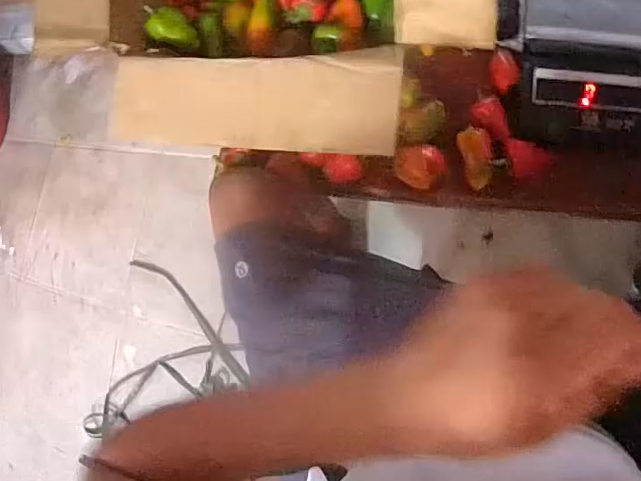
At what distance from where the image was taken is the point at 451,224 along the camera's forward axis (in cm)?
109.3

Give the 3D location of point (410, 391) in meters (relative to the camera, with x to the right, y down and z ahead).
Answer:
(0.039, 0.070, 0.241)

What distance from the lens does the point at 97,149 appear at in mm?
1438

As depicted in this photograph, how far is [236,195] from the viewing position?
2.135ft

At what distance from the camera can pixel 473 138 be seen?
617 mm

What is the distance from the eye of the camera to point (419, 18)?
0.410 meters

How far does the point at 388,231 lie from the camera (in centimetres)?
110.5

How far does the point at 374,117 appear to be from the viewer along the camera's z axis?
436mm

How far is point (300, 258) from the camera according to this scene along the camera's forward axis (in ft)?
1.955

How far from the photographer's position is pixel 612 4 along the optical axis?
523mm

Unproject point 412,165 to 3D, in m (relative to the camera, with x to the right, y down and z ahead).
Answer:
(0.109, -0.089, 0.641)

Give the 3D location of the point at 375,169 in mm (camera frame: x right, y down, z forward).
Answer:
(68, -88, 676)
